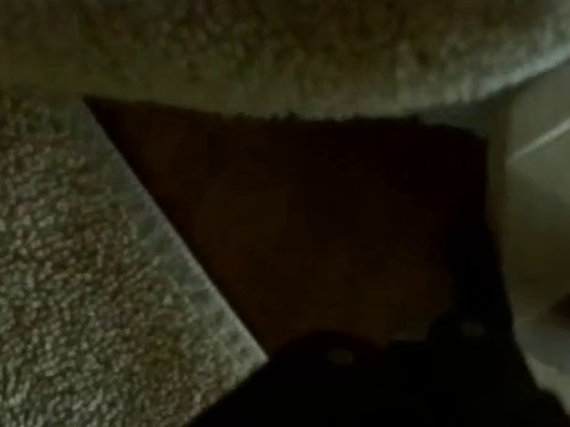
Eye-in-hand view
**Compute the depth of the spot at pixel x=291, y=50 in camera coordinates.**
5 in

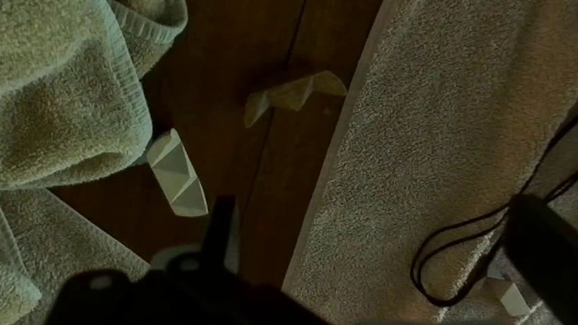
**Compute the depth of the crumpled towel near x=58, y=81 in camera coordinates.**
11 in

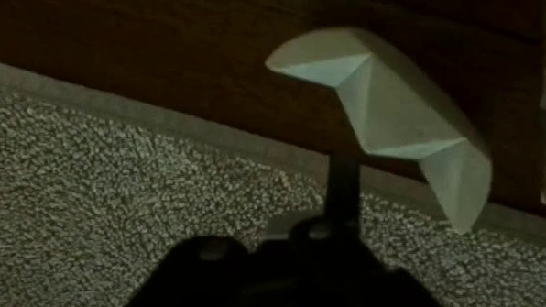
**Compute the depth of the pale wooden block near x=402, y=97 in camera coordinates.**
6 in

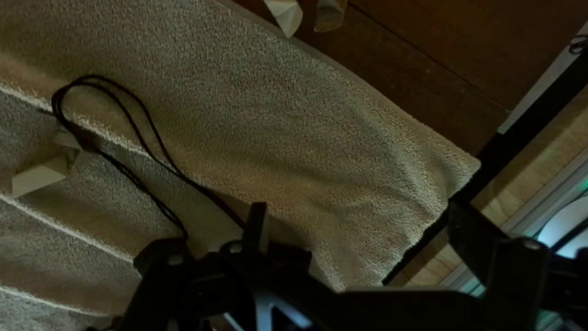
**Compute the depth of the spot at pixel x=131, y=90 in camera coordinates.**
13 in

